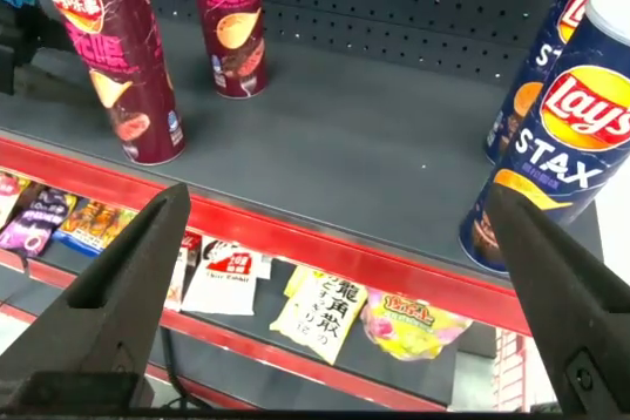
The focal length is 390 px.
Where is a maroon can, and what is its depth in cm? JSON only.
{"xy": [110, 24], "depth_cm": 27.9}
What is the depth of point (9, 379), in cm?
6.4
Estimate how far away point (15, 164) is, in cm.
43.2
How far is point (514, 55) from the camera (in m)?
0.47
